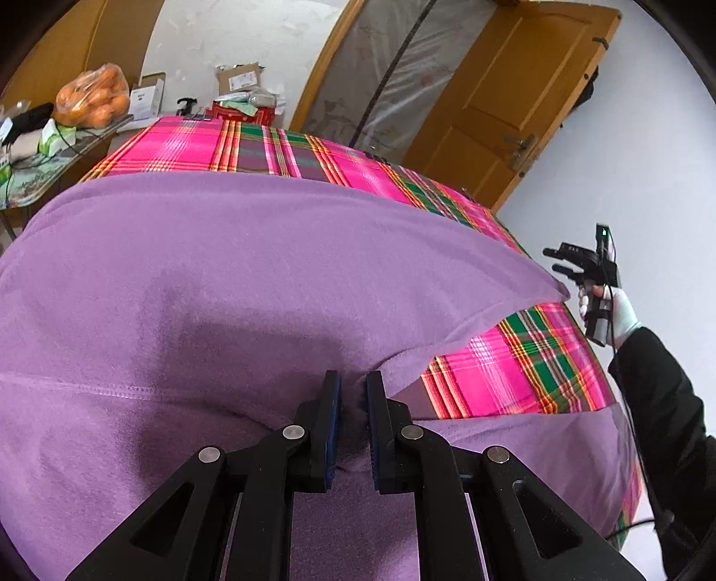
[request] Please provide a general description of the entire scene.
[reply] A large piece of purple fabric lies partly folded over a surface covered with a bright plaid cloth, with black gripper jaws in the foreground. On the right, a person with a dark sleeve and a white glove holds another black gripping device at the edge of the fabric. Behind the surface are a brown door, pale walls and assorted items, including a bag of orange round objects.
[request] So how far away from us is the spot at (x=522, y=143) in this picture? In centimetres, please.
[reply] Estimated at 79.6 cm.
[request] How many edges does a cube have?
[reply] A cube has twelve edges.
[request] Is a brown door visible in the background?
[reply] Yes, it is.
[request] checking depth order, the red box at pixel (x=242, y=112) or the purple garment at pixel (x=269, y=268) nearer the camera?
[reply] Looks like the purple garment.
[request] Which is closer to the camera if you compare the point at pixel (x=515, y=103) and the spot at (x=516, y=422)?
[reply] That would be the spot at (x=516, y=422).
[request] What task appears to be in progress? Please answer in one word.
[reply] Folding
